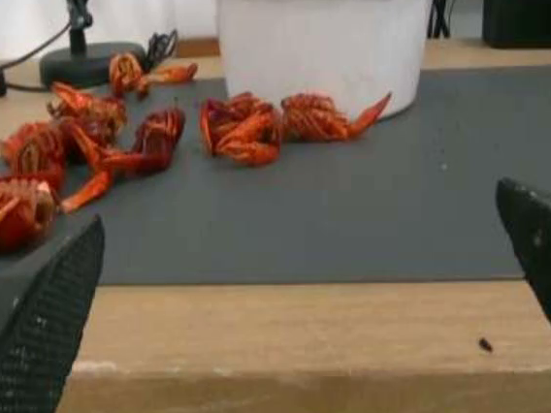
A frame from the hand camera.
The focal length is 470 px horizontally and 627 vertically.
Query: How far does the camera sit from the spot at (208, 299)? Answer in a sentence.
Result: Looking through the camera, the spot at (208, 299) is about 8.5 inches away.
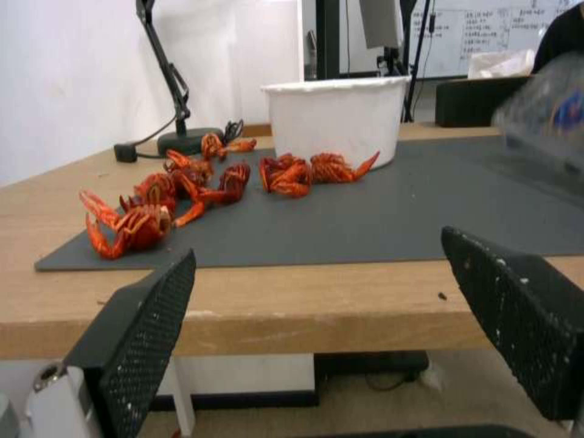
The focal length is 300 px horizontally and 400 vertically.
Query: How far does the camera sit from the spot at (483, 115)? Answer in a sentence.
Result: Looking through the camera, the spot at (483, 115) is about 25.9 inches away.
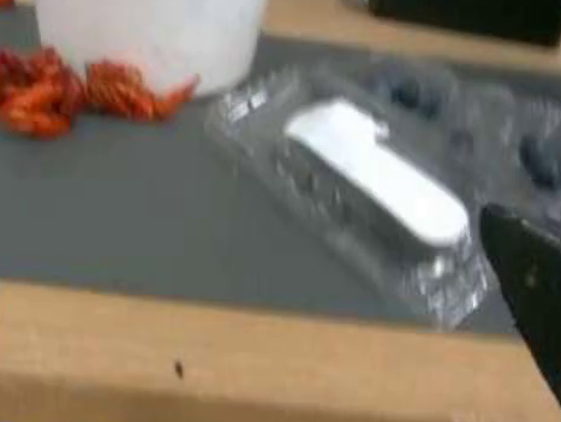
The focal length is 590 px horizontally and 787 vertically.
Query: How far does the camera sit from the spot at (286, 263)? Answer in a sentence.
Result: Looking through the camera, the spot at (286, 263) is about 12.4 inches away.
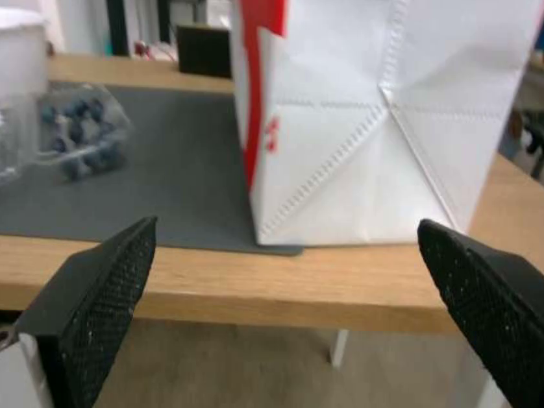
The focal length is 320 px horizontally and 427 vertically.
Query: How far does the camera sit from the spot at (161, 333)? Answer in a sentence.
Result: Looking through the camera, the spot at (161, 333) is about 46.2 inches away.
